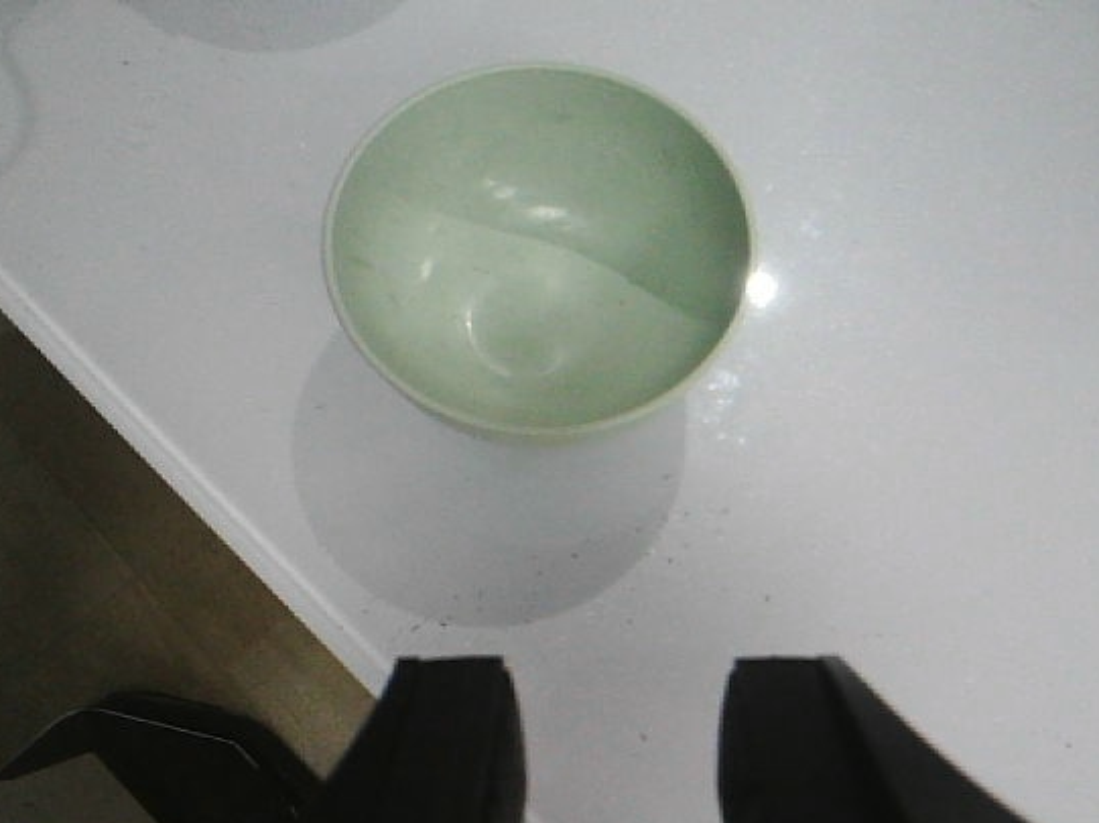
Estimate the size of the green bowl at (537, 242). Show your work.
True size ≈ 12.8 cm
Edge pixels: (326, 249), (750, 249)
Size in the image = 750 - 326 = 424 px
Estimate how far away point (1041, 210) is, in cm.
39.6
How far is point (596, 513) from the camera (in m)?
0.341
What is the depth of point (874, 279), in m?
0.381
